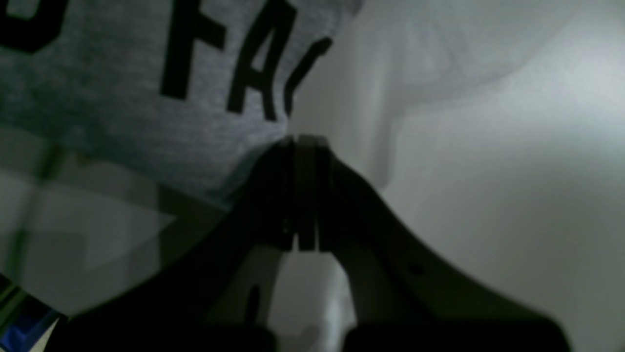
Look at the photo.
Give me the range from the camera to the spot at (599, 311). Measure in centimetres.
18.7
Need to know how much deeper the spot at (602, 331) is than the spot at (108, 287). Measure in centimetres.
8.1
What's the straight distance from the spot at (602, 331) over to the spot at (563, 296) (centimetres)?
6.8
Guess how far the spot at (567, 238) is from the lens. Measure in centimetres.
16.0
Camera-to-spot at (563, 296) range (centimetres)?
17.4
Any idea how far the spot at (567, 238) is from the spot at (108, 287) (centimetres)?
24.7
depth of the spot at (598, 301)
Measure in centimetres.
18.4
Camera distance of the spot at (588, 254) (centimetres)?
16.8
